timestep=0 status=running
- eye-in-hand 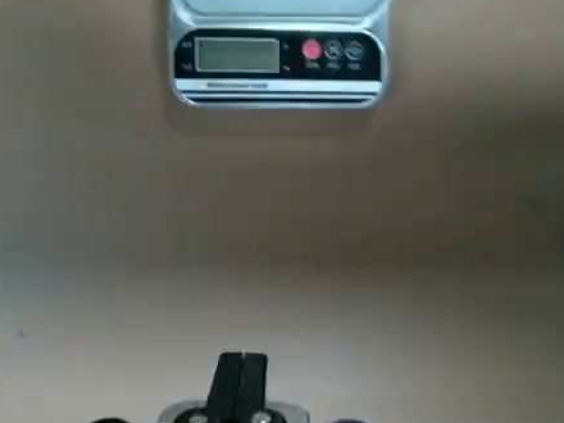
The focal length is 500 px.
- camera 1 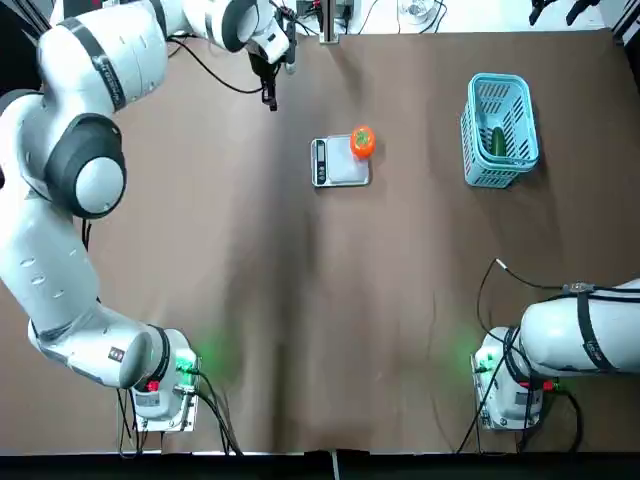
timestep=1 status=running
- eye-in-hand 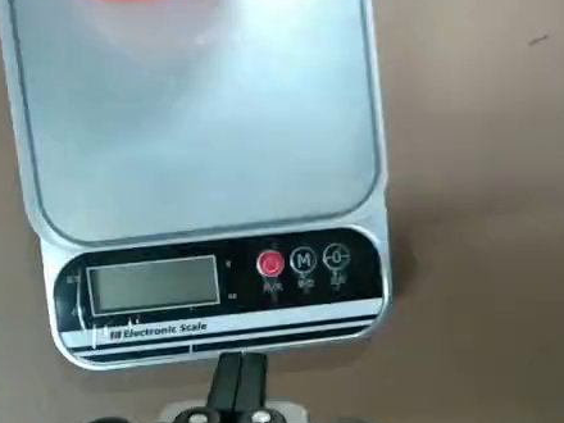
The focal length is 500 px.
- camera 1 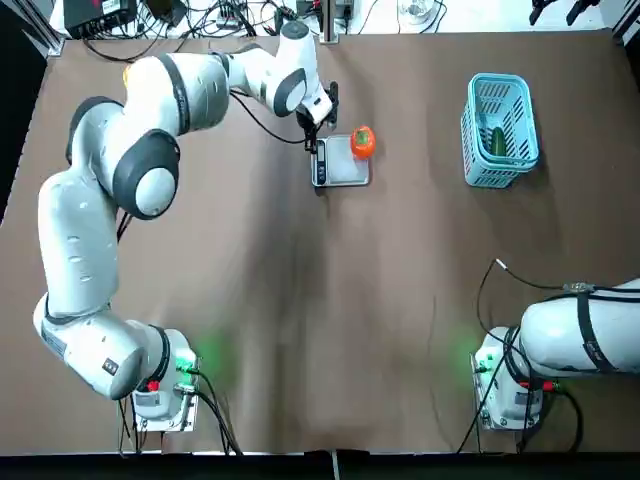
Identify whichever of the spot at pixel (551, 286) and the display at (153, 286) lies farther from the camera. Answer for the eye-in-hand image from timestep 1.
The spot at pixel (551, 286)
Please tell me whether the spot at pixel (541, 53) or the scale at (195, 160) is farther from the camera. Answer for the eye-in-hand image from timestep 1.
The spot at pixel (541, 53)
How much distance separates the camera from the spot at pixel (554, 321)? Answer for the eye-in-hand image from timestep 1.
10.0 inches
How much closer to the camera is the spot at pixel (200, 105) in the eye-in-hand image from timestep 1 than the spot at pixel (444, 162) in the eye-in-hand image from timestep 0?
7.2 inches
